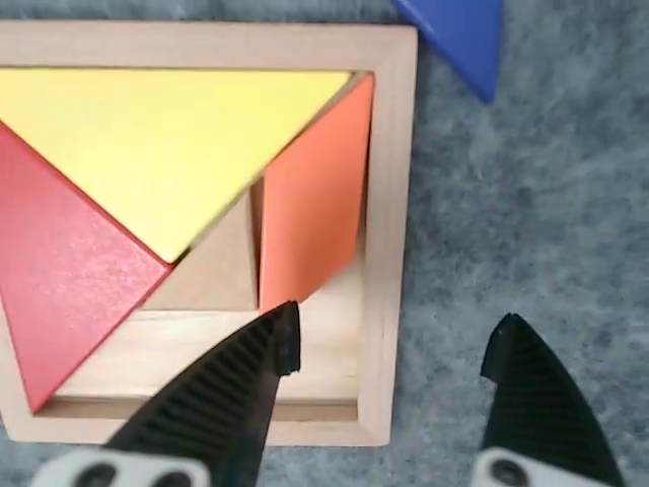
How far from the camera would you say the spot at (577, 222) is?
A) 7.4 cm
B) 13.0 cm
B
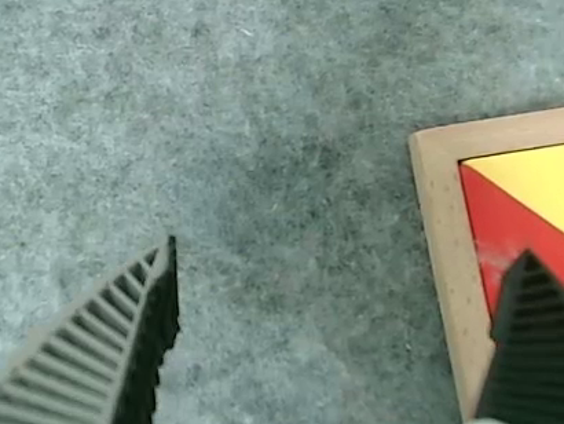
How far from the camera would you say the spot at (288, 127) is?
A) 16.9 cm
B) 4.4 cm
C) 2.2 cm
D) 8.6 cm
A
